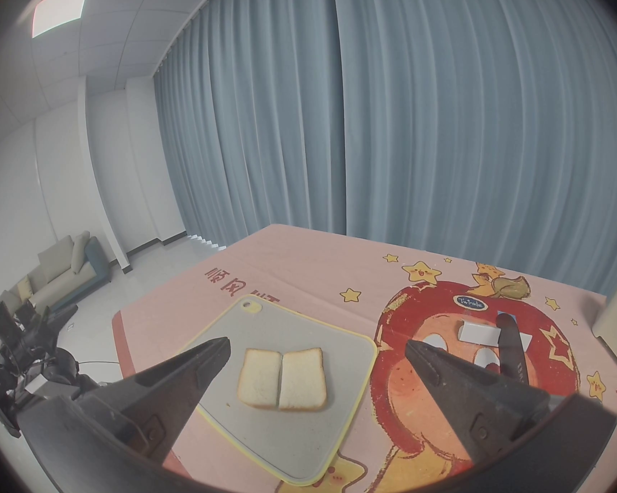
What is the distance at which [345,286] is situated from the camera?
1.136 ft

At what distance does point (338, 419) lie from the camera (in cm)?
14.7

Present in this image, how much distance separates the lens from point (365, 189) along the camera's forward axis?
0.929 m

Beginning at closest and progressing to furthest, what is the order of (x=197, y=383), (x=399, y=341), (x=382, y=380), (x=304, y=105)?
(x=197, y=383) → (x=382, y=380) → (x=399, y=341) → (x=304, y=105)

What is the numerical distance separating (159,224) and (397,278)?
358.2cm

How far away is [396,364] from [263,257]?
38.6 cm

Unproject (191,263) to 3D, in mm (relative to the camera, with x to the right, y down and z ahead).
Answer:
(-1475, 207, 2136)

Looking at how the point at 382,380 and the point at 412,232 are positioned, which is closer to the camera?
the point at 382,380

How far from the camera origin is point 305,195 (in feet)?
3.857

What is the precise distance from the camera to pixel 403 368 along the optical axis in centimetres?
18.8

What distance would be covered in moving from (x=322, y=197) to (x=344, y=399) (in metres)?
1.044

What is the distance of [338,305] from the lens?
306 mm

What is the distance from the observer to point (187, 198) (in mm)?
2351

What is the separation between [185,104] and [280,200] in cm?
162.8

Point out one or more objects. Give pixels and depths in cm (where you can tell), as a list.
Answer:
- teal handle [511,343]
- small white block [478,331]: 18.5 cm
- grey cutting board [305,442]

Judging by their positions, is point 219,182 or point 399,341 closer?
point 399,341

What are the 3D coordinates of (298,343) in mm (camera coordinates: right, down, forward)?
(-15, 136, 243)

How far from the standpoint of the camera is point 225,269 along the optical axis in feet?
1.464
